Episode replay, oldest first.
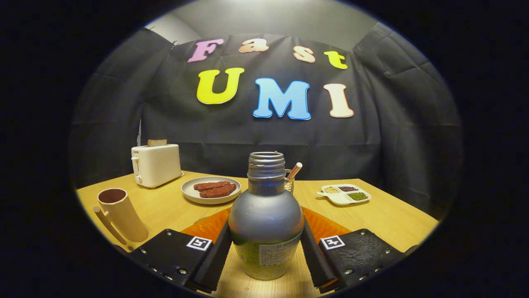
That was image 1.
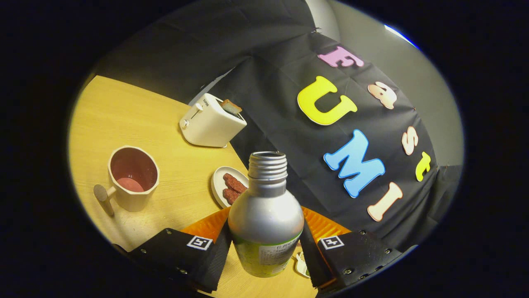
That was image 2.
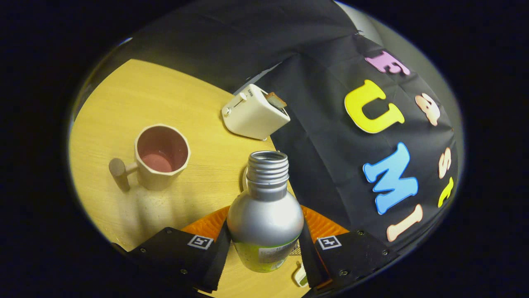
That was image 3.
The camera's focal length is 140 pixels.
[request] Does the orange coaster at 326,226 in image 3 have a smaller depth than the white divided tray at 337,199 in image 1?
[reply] yes
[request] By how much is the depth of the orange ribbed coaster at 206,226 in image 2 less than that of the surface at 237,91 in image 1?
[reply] 23.0in
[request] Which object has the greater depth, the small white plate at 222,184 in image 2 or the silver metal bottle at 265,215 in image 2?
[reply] the small white plate
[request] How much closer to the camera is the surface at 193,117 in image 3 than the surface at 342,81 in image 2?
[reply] 10.1in
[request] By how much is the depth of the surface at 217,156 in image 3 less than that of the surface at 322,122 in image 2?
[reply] 11.7in
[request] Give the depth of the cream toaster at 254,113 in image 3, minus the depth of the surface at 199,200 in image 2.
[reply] 4.4in
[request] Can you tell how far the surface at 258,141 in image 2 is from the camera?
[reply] 27.9in
